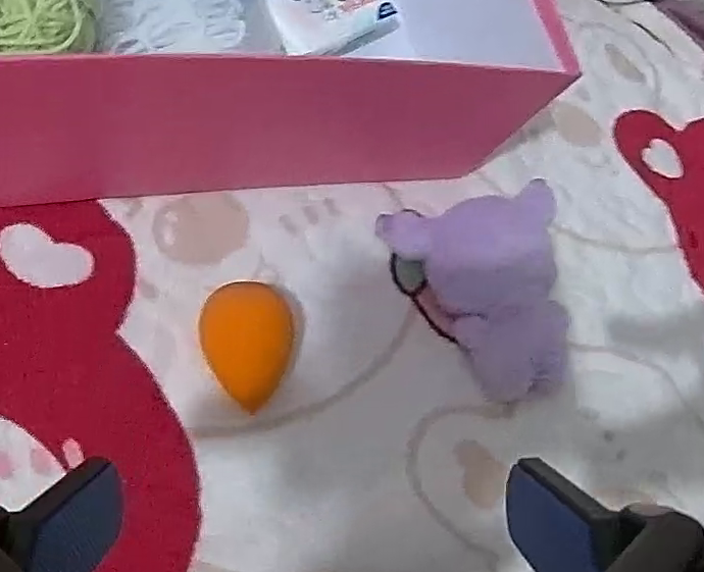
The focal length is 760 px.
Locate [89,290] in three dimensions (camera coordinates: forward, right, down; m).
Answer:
(0.312, -0.112, 0.002)

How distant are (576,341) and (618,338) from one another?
0.033m

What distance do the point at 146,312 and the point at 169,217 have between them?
48mm

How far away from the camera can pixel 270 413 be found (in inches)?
12.85

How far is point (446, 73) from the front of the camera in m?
0.300

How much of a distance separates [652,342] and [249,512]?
10.43 inches

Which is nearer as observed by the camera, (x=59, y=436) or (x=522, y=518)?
(x=522, y=518)

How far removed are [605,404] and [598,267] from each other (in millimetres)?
85

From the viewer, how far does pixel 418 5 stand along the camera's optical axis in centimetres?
43.7

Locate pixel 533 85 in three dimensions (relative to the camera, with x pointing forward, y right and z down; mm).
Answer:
(332, 83, -91)

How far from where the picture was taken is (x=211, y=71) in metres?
0.254

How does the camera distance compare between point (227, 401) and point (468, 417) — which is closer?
point (227, 401)

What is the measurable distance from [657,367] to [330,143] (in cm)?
23.9

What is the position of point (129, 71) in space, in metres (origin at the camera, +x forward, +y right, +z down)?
(0.239, -0.073, -0.072)

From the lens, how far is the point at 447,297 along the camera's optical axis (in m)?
0.366

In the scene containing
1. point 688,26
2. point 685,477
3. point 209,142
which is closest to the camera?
point 209,142

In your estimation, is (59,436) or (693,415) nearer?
(59,436)

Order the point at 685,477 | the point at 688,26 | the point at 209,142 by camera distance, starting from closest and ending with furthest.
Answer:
the point at 209,142 → the point at 685,477 → the point at 688,26

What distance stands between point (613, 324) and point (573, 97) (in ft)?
0.537

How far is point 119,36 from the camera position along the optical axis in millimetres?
332

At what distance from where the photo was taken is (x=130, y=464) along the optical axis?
11.48 inches

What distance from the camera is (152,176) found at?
321 millimetres

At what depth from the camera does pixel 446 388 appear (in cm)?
36.6
